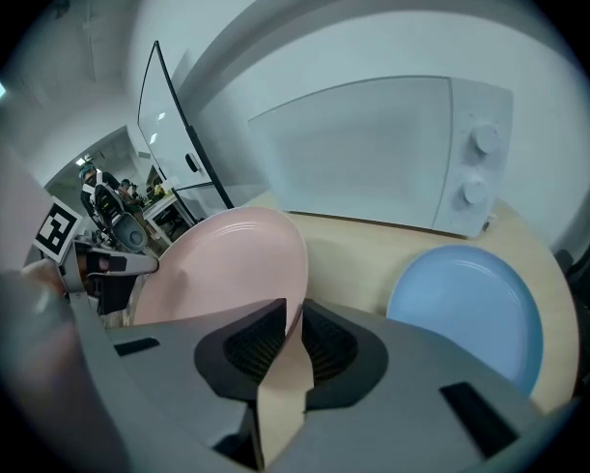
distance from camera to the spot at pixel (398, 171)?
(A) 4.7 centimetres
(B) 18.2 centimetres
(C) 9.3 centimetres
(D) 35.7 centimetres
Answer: (B) 18.2 centimetres
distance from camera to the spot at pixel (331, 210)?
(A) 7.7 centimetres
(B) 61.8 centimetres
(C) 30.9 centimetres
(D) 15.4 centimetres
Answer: (C) 30.9 centimetres
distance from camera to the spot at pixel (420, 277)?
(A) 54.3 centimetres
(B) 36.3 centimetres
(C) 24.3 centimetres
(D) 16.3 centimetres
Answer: (D) 16.3 centimetres
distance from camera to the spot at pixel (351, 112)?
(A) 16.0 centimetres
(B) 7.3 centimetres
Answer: (A) 16.0 centimetres
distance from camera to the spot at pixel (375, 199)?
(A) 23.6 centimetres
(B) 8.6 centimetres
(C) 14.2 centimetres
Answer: (A) 23.6 centimetres
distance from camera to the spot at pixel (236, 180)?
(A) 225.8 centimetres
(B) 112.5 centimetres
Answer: (B) 112.5 centimetres
